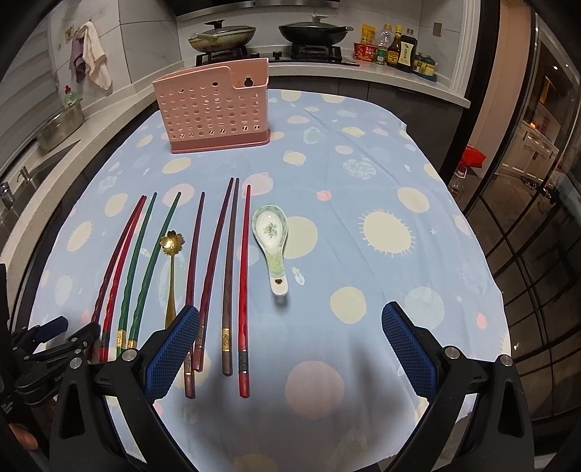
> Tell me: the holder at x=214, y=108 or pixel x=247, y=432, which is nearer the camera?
Pixel x=247, y=432.
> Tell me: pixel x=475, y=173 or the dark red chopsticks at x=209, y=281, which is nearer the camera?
The dark red chopsticks at x=209, y=281.
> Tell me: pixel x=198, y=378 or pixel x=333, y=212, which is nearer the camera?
Pixel x=198, y=378.
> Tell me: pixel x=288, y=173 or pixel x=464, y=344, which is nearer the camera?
Pixel x=464, y=344.
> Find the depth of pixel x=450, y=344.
16.1 cm.
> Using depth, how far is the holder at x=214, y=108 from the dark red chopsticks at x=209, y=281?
26.0 cm.
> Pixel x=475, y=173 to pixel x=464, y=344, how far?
237.6 cm.
